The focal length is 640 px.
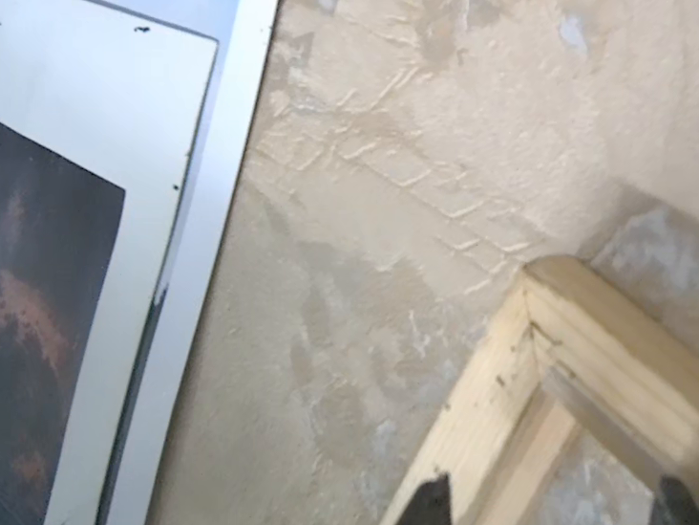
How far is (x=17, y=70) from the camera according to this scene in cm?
28.4

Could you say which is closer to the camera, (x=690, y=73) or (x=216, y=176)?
(x=690, y=73)

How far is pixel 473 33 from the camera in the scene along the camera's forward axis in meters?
0.142

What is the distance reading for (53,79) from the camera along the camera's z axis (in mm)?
266

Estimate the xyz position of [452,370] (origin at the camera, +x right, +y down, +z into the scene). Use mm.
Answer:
(24, 22, 148)

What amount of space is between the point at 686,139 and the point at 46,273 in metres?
0.224

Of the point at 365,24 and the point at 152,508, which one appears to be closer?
the point at 365,24

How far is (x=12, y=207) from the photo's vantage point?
28.3cm

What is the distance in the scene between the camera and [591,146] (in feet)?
0.399

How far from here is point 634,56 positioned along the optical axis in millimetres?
114

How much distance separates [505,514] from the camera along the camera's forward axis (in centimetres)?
13.2

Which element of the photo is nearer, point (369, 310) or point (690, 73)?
point (690, 73)

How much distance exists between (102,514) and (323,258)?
0.376ft

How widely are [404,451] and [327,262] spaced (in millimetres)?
48

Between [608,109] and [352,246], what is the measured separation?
0.243ft

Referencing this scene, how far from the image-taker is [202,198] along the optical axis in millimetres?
209

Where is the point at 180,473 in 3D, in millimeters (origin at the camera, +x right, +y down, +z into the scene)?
(-43, 54, 217)

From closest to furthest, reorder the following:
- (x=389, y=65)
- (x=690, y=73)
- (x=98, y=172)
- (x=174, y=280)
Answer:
(x=690, y=73) < (x=389, y=65) < (x=174, y=280) < (x=98, y=172)

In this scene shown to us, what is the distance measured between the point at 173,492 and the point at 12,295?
0.104m

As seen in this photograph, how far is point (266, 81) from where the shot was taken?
0.193 meters

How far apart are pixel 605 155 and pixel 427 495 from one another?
6.7 centimetres

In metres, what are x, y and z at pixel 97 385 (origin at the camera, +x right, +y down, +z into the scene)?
(-0.073, 0.033, 0.242)

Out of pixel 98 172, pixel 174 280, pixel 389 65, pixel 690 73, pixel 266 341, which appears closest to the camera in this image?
pixel 690 73
